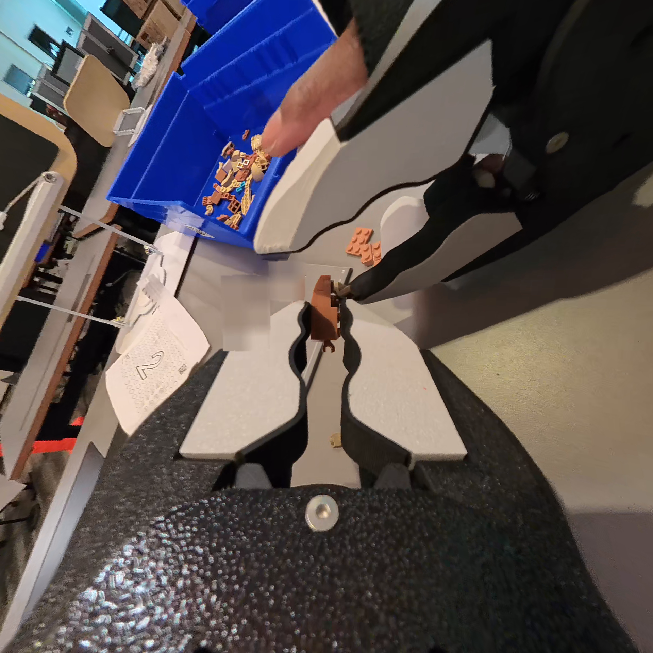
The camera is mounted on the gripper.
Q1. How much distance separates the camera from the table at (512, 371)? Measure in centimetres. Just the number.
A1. 14.3

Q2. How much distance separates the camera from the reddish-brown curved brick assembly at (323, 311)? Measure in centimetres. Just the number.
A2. 13.1

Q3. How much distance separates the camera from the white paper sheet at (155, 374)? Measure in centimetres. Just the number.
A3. 34.7

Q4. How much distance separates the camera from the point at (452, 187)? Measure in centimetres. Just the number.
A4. 12.4

